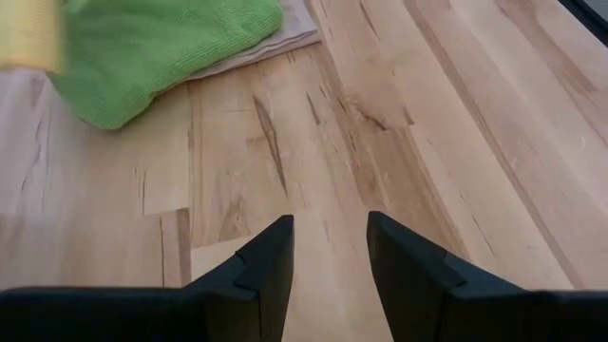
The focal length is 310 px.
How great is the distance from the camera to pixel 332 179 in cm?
22.1

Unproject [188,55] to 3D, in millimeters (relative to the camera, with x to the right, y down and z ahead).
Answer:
(-97, -98, 253)

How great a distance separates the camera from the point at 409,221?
7.95 inches

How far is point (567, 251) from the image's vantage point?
0.18m

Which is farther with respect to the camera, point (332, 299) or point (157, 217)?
point (157, 217)

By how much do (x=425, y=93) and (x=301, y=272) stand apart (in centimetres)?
17.4

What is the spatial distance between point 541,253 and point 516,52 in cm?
18.0

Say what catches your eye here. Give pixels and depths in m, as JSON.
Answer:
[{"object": "pale cloth", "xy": [284, 38], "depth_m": 0.284}]

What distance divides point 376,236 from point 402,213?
11.6 cm

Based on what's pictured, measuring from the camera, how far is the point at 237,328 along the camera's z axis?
44 mm

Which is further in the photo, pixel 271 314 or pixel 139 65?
pixel 139 65

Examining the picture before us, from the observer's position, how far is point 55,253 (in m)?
0.21

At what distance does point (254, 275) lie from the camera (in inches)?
2.44

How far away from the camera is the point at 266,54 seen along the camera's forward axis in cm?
28.4

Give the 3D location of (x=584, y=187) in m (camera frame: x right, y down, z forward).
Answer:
(0.186, 0.009, 0.204)

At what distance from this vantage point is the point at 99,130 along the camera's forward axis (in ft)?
0.86

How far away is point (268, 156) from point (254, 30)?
12.0 cm
